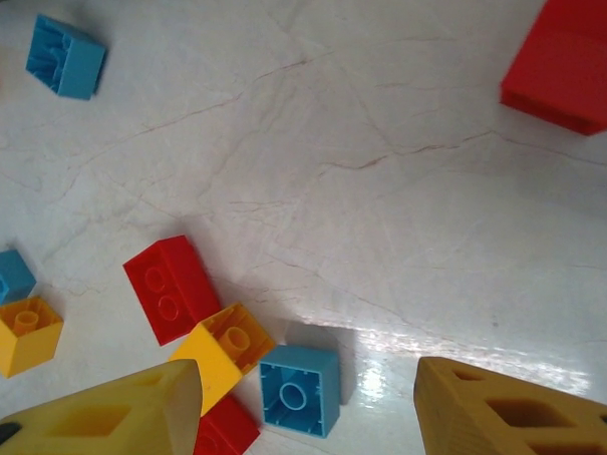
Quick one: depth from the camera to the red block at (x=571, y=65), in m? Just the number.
0.106
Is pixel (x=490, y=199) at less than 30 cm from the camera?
Yes.
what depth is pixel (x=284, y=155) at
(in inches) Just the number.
7.2
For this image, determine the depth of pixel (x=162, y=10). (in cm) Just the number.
20.1
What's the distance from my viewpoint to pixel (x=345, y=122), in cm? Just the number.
16.8
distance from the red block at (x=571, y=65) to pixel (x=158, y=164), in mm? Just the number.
188
